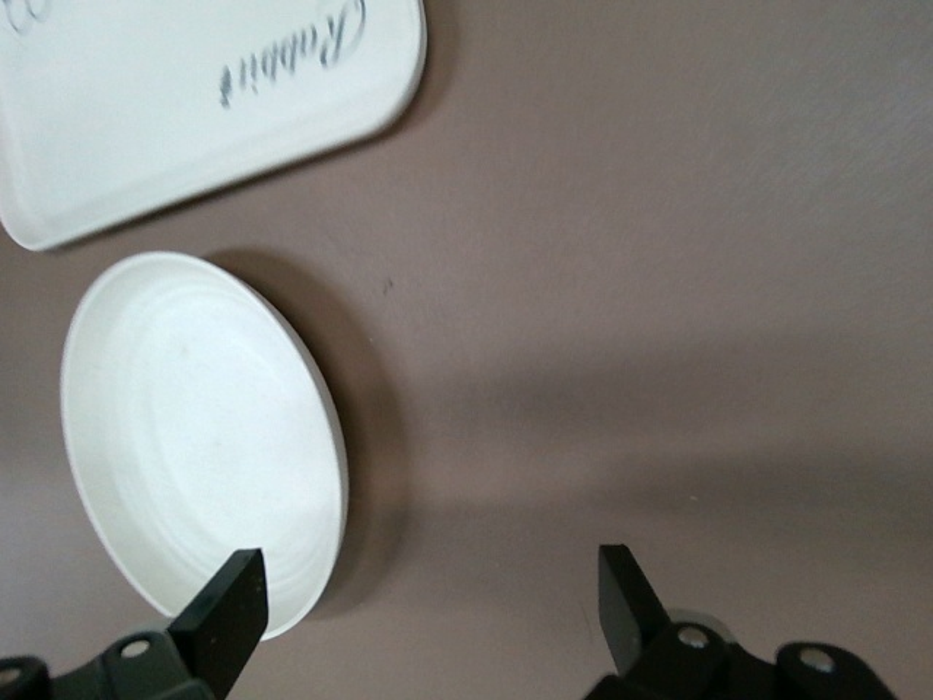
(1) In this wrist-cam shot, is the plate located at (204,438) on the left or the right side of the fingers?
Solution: left
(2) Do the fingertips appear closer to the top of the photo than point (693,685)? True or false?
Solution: true
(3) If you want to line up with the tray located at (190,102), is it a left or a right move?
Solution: left
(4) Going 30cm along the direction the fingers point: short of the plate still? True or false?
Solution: false
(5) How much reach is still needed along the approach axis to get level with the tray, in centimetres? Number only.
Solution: 13
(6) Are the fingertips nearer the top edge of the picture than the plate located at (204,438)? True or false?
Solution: false
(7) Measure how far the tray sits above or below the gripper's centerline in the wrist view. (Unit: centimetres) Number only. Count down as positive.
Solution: -17
